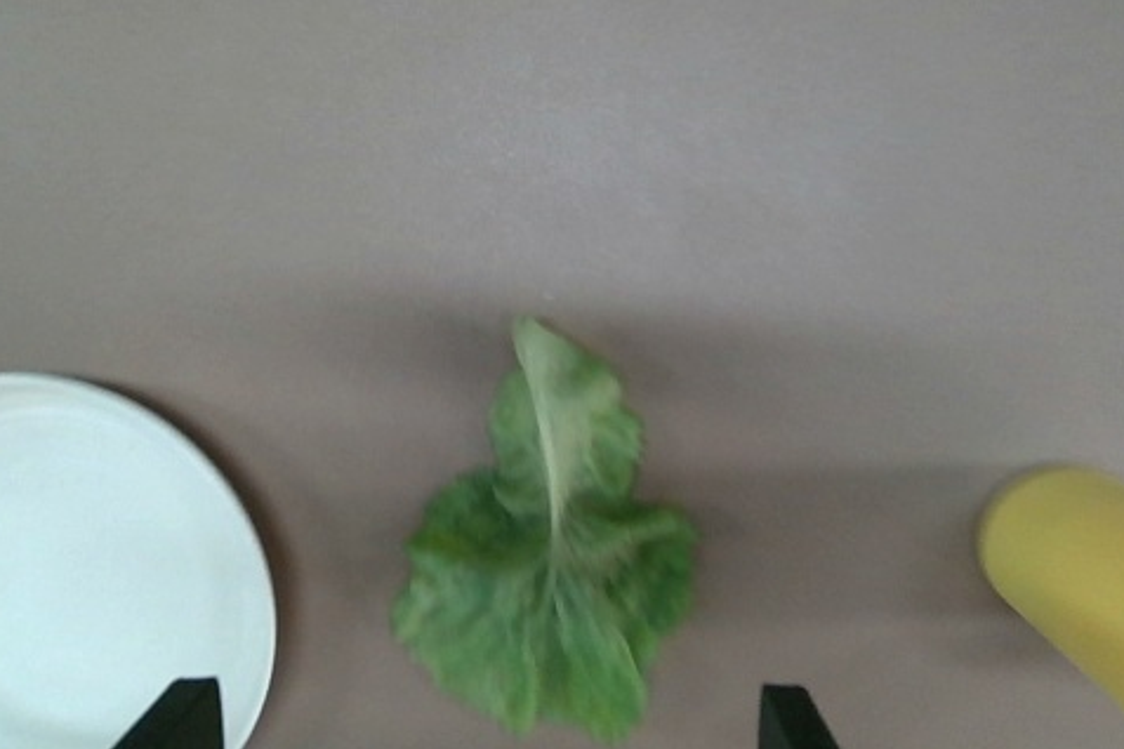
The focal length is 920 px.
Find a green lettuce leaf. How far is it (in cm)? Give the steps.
Location: (545, 590)
Edge pixels: (486, 709), (631, 413)
Size in the image = √((631 − 486)² + (709 − 413)²) = 330 px
Physical size ≈ 14.0 cm
Depth = focal length × physical size / size in the image = 920 × 14.0 / 330 = 39.0 cm
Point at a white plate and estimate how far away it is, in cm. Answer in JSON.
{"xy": [27, 559], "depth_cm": 38.5}
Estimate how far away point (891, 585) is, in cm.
37.3
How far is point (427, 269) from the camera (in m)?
0.364
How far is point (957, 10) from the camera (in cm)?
33.8
